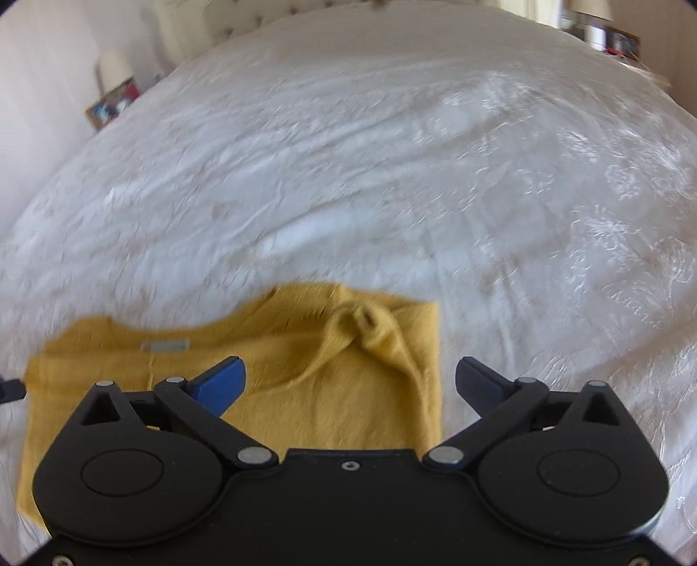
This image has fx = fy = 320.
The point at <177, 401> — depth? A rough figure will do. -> about 75 millimeters
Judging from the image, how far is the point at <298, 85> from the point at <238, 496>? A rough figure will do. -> about 720 millimeters
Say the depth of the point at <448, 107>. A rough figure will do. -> about 404 millimeters
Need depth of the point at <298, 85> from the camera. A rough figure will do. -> about 587 millimeters
